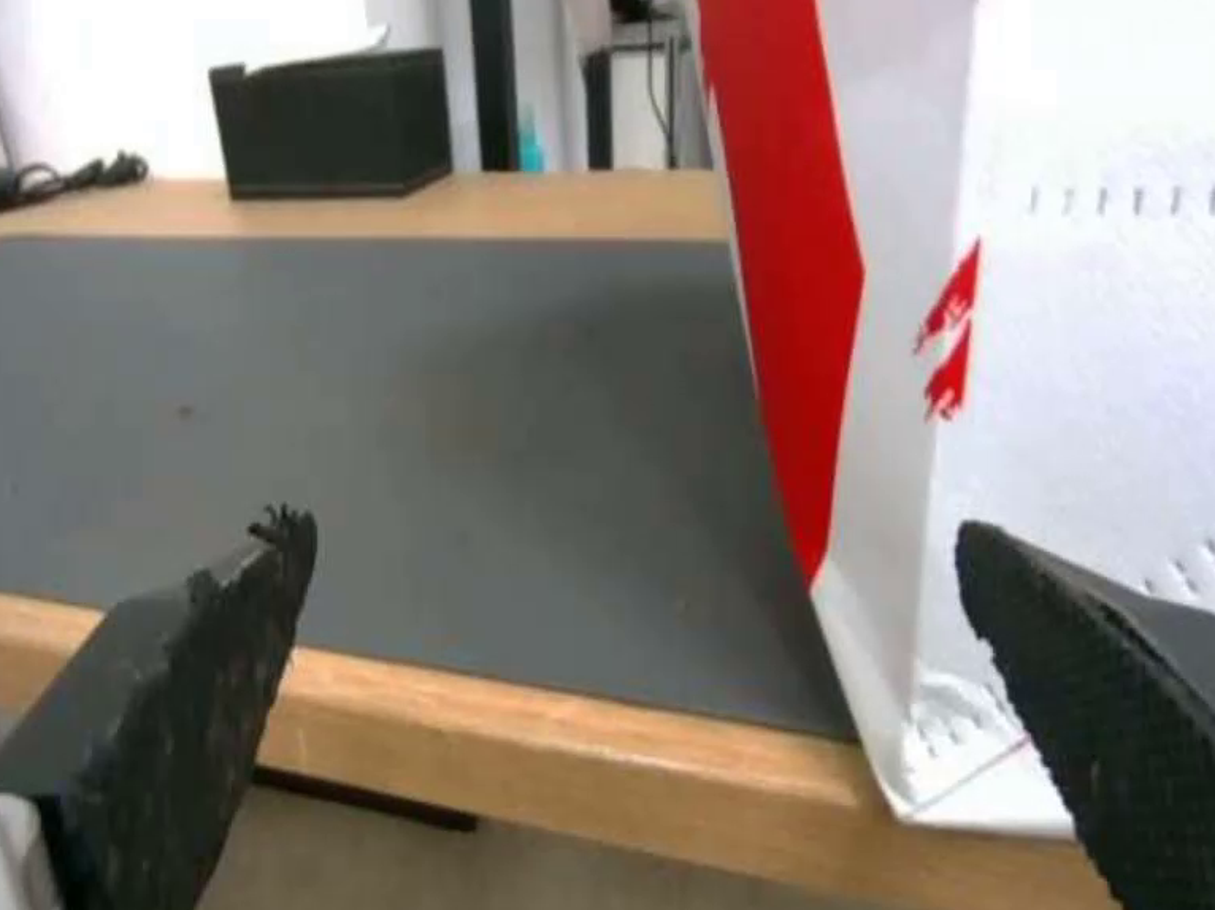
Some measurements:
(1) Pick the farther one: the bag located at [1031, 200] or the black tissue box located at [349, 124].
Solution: the black tissue box
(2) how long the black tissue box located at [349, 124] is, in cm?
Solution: approx. 22.9 cm
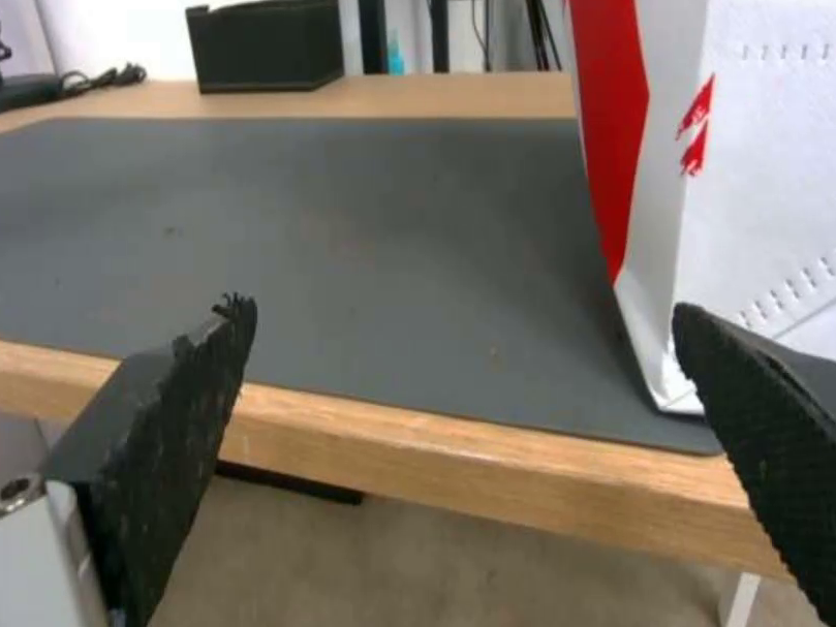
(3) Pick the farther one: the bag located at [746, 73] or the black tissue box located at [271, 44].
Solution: the black tissue box
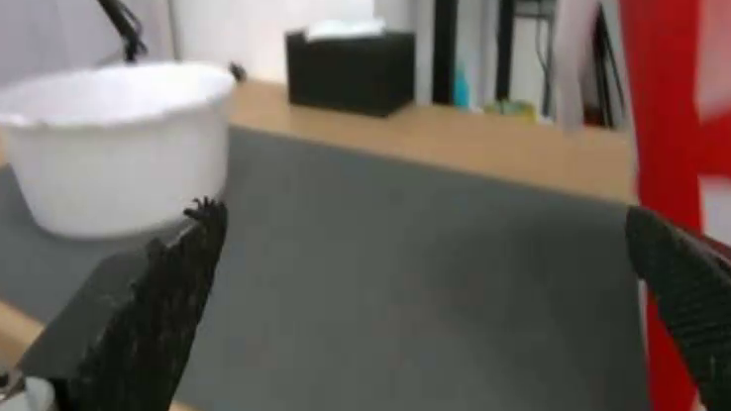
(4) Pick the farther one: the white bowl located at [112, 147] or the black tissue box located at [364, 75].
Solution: the black tissue box
